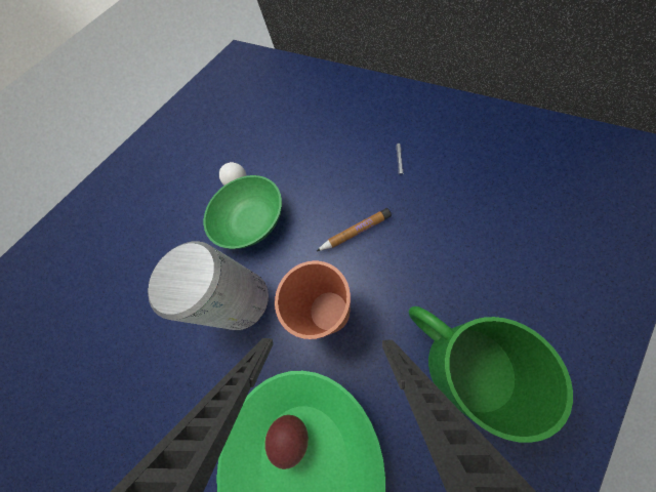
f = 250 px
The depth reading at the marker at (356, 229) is 31.4 cm.
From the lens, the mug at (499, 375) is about 23.2 cm away.
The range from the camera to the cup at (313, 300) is 29.5 cm.
